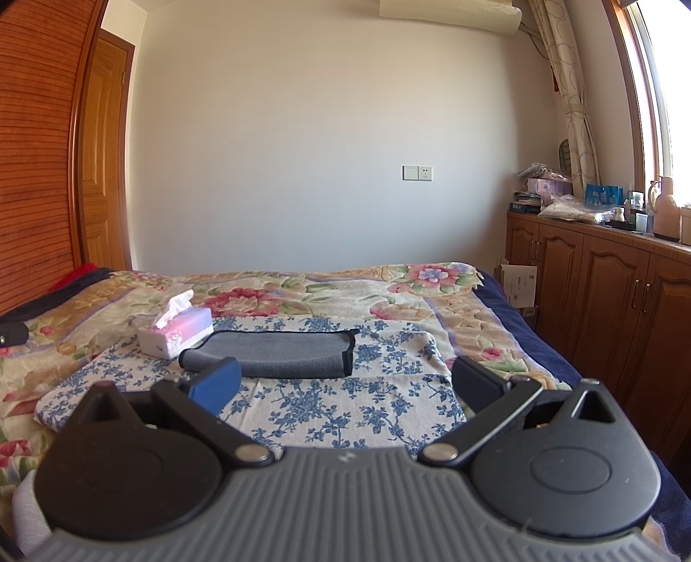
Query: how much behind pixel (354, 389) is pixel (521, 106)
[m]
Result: Close to 1.04 metres.
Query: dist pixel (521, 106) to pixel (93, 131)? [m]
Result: Roughly 2.47 metres.
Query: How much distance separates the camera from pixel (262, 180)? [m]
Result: Pixel (262, 180) sits about 1.62 metres away.
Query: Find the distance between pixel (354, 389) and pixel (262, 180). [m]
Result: About 1.47 metres.
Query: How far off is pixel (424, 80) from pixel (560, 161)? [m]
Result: My estimate is 0.93 metres.
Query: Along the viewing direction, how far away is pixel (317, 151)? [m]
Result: That's 1.58 metres.
